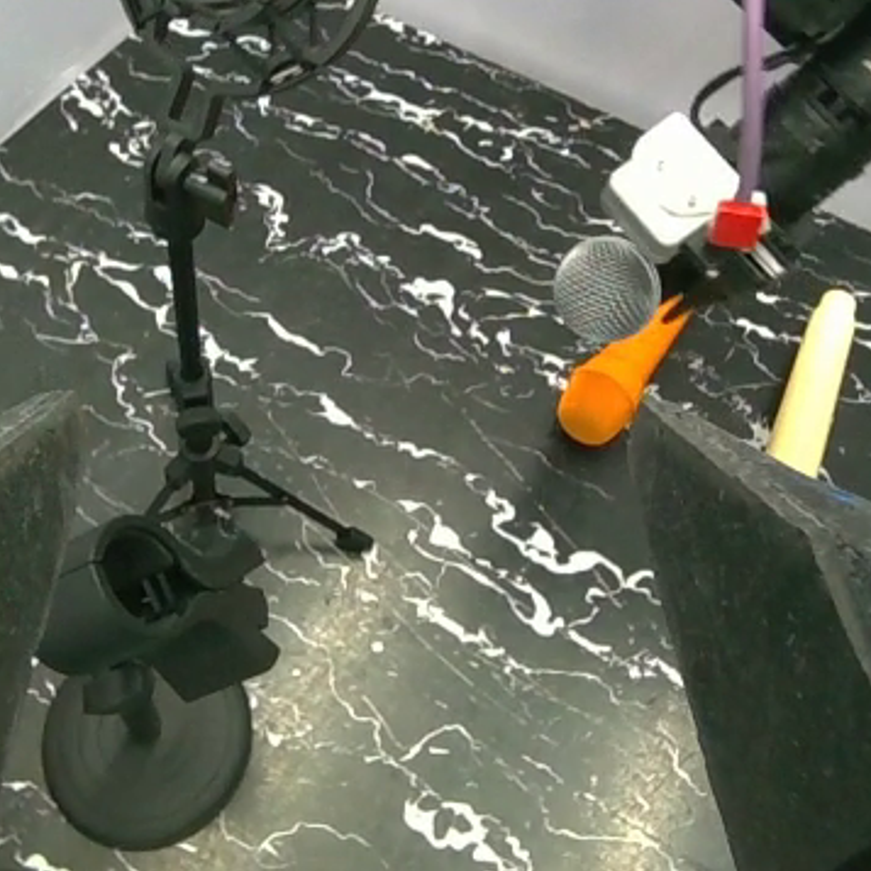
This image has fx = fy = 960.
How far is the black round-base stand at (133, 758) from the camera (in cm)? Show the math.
Real size: about 10.8 cm
Opposite edges: (42, 740), (240, 780)
Apparent size = sqrt((240 - 42)^2 + (780 - 740)^2) = 202 px
Depth = focal length * real size / apparent size = 960 * 10.8 / 202 = 51.3 cm
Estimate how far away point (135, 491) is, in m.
0.60
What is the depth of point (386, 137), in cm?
79.8
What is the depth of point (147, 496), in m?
0.60
